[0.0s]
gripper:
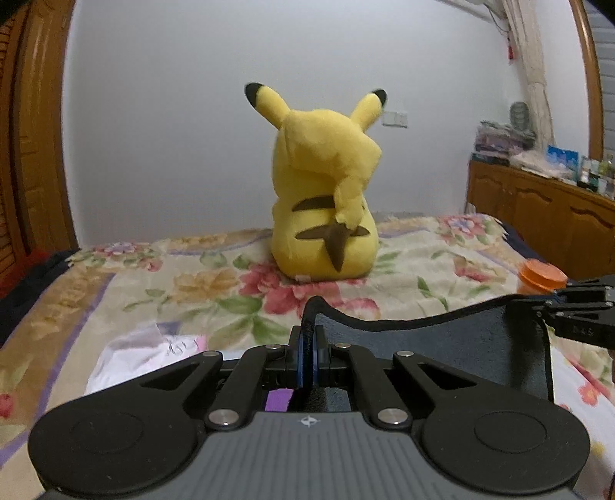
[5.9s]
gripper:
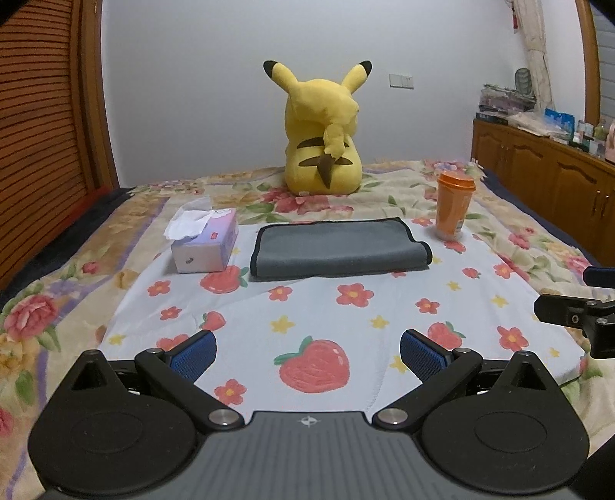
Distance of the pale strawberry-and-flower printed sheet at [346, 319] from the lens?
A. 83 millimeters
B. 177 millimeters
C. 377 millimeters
C
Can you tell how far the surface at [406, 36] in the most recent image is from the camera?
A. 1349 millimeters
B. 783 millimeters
A
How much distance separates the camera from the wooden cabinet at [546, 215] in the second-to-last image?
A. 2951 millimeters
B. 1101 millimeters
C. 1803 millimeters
B
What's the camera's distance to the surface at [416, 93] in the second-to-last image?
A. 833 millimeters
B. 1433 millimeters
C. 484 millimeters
B
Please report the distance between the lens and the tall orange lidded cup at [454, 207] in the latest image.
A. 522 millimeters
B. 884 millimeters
A
